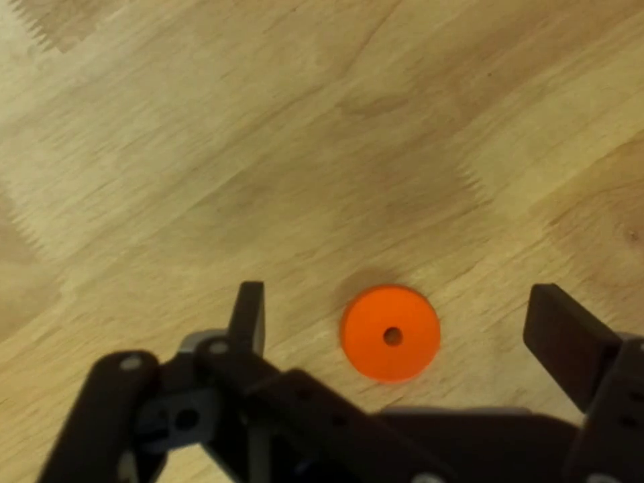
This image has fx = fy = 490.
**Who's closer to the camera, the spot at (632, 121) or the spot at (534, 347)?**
the spot at (534, 347)

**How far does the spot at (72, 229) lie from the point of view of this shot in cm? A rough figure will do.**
19 centimetres

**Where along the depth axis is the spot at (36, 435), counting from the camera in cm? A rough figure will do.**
19 centimetres

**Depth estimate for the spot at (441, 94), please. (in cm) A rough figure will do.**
19 centimetres

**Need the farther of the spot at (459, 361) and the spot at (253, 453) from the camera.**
the spot at (459, 361)

